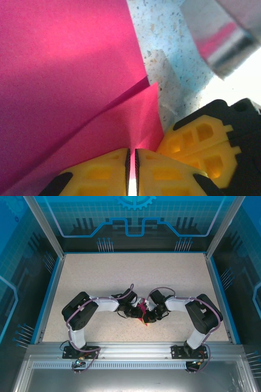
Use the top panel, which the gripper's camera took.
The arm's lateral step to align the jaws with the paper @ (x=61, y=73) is 1 in to the left.
